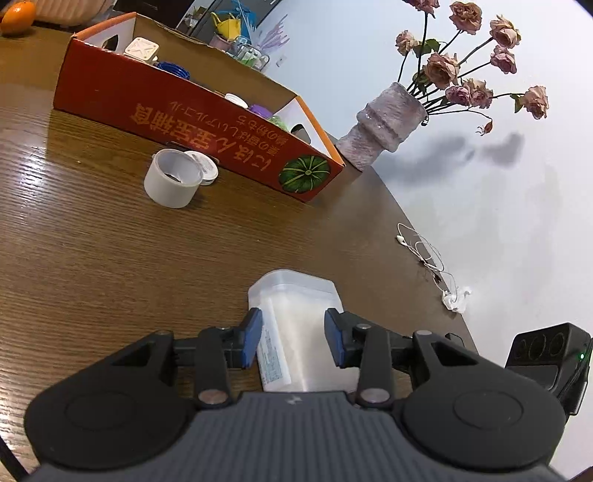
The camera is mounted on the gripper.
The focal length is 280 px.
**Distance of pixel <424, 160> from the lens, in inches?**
about 30 in

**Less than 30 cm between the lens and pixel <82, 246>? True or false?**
true

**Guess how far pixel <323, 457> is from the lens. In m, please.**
about 0.04 m

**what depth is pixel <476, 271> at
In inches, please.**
about 23 in

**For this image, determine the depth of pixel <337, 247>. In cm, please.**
about 34 cm

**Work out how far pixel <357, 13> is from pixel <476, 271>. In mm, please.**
about 1502 mm

